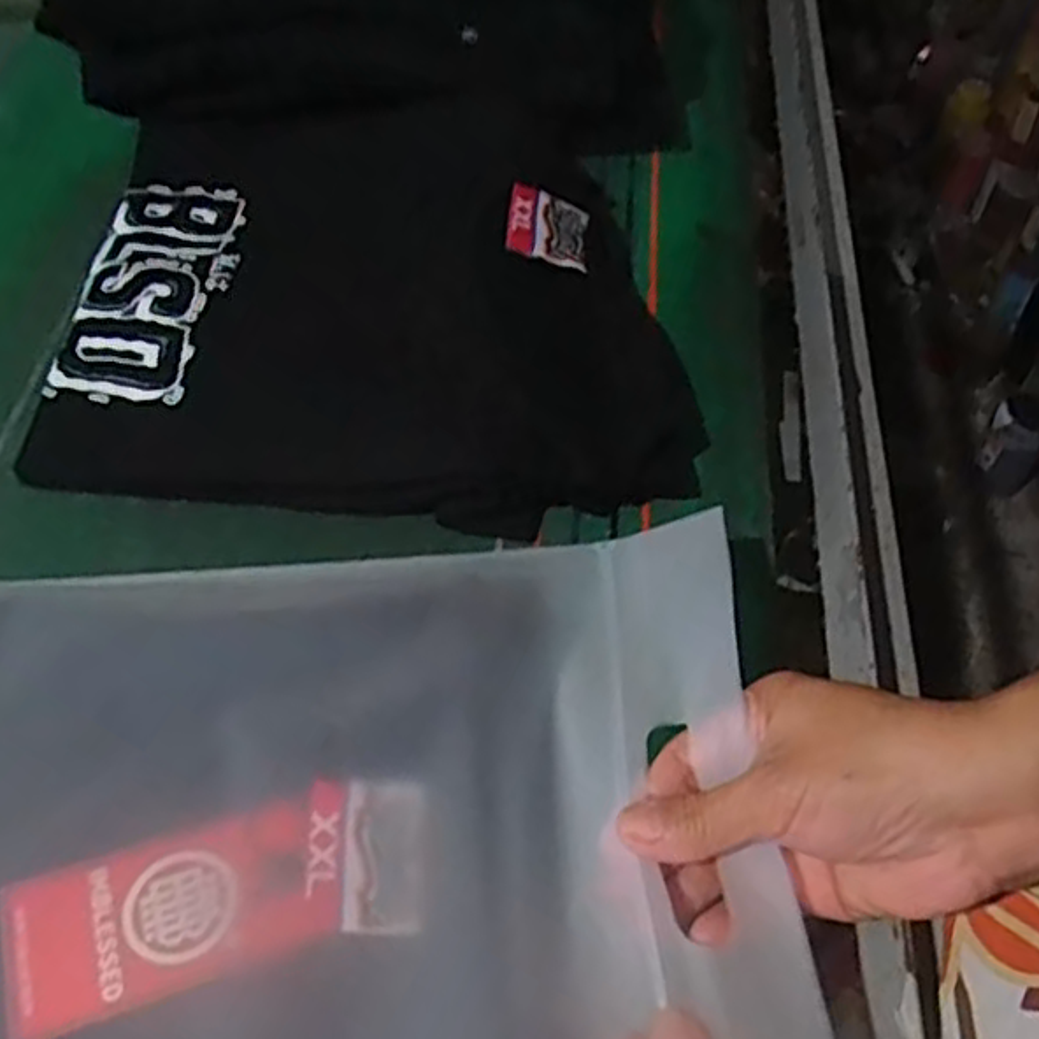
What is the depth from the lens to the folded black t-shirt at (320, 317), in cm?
46.2
